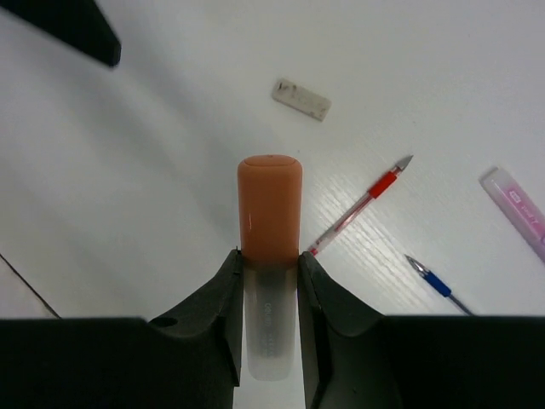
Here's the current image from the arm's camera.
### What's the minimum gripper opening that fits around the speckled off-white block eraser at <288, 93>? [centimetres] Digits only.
2.1

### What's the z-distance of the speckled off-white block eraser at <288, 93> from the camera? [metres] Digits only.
0.321

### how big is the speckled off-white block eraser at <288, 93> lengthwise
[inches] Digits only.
2.2

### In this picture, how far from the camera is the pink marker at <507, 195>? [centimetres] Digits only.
31.4

